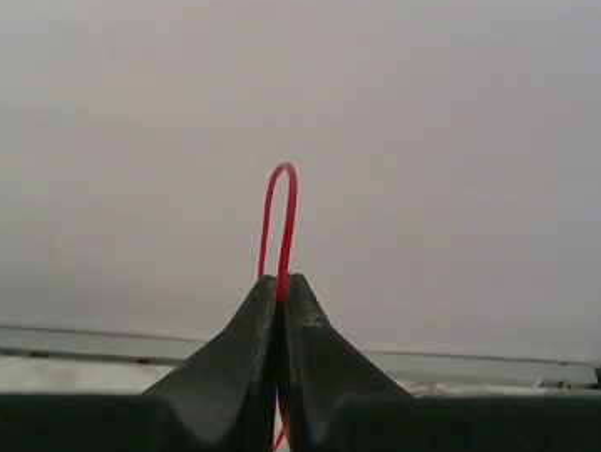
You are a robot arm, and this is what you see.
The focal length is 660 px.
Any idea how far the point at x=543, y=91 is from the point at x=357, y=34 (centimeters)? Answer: It's about 13.7 centimeters.
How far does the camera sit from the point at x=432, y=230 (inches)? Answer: 21.9 inches.
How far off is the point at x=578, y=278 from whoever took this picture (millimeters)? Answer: 613 millimeters from the camera.
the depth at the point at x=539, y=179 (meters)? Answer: The point at x=539, y=179 sits about 0.510 meters away.
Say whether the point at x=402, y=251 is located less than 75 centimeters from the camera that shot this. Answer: yes
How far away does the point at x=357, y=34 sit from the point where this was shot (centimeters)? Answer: 40.8 centimeters, roughly.
